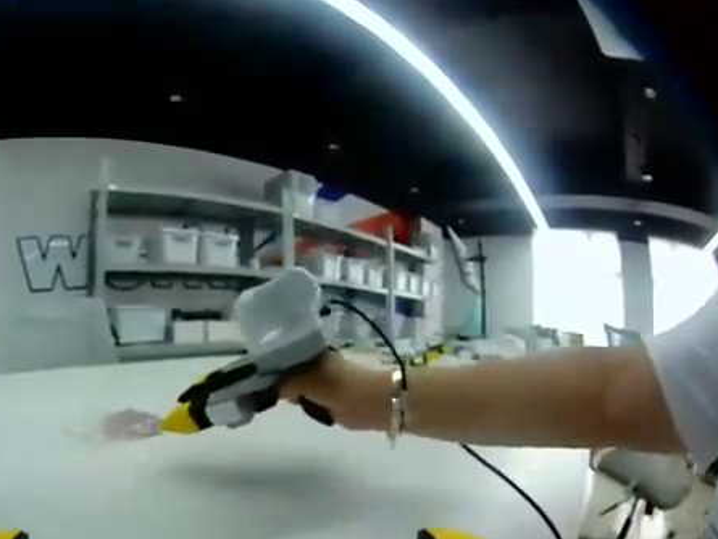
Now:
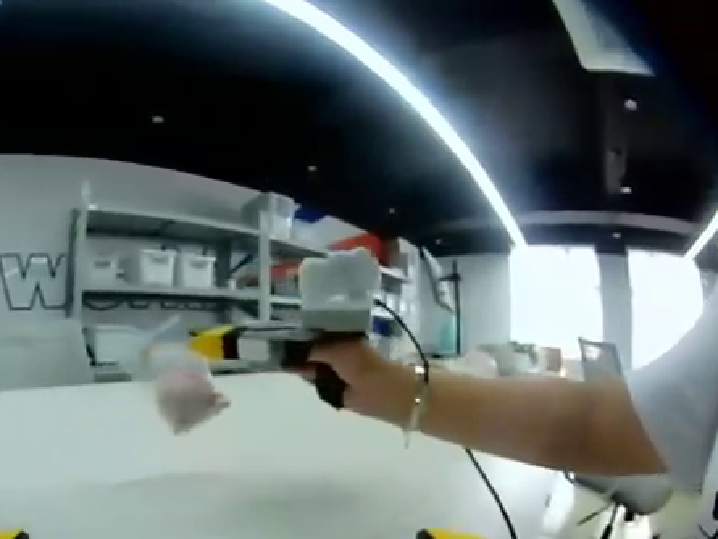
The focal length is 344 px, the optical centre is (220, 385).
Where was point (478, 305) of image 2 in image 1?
[502, 288]
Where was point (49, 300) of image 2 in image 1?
[70, 282]
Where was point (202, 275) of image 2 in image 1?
[225, 253]
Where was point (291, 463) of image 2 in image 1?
[335, 444]
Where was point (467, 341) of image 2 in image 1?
[492, 323]
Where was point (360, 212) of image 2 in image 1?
[382, 191]
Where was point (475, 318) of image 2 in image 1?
[499, 301]
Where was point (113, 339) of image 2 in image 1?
[137, 319]
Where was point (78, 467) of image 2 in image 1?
[111, 449]
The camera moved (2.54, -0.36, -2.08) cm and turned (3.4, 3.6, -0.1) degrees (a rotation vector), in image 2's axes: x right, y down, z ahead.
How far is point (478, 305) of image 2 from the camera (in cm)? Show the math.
In image 1: (502, 288)
Lens distortion: too large to triangulate
Estimated depth ≈ 411.6 cm
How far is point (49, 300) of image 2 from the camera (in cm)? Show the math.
In image 1: (70, 282)
Lens distortion: too large to triangulate
Estimated depth ≈ 249.3 cm
